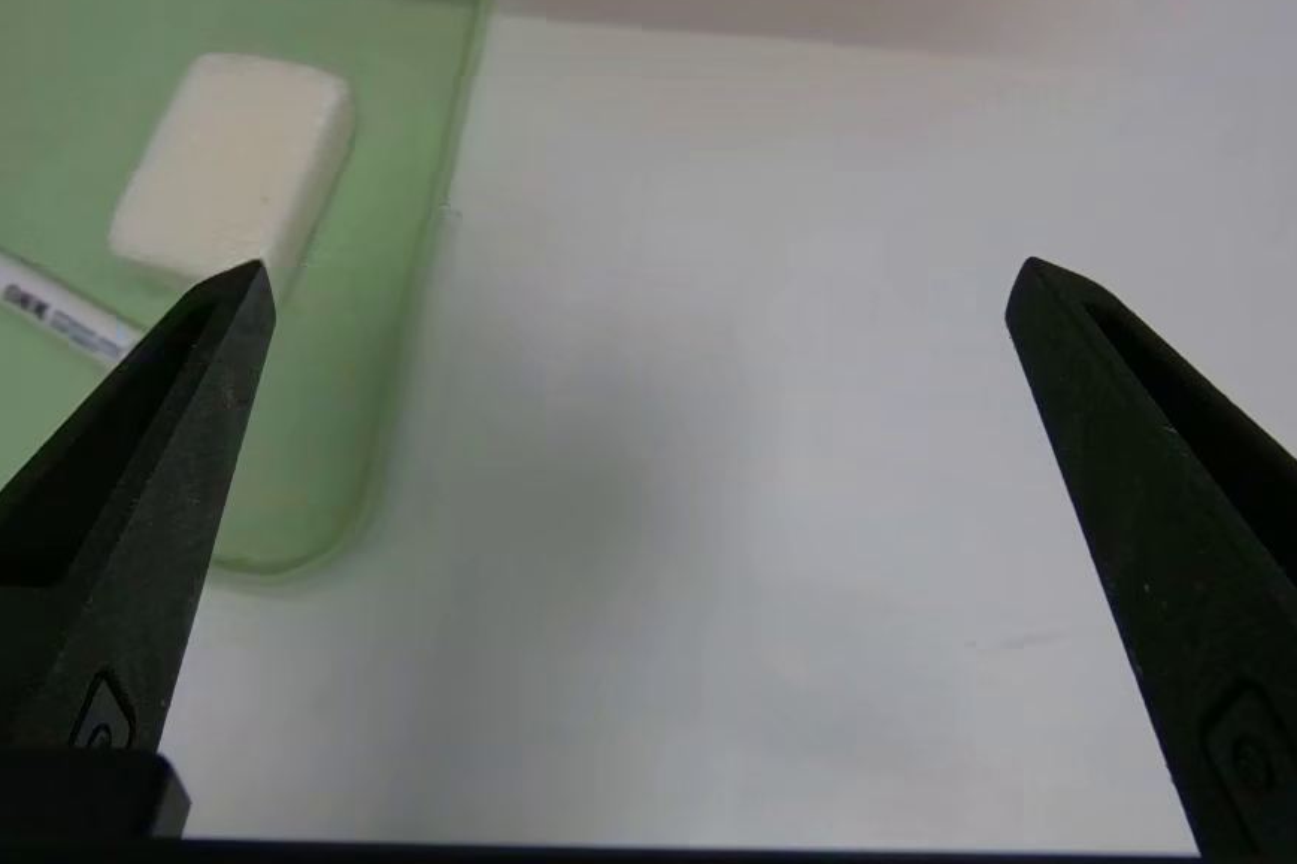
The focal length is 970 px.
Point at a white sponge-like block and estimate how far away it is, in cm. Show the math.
Location: (244, 157)
Opposite edges: (154, 135), (322, 206)
Span in pixels = √((322 - 154)² + (206 - 135)²) = 182 px
Actual span ≈ 6.3 cm
Depth = focal length × actual span / span in pixels = 970 × 6.3 / 182 = 33.6 cm
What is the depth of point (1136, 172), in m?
0.334
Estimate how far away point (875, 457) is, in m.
0.305
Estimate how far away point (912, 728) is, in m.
0.276
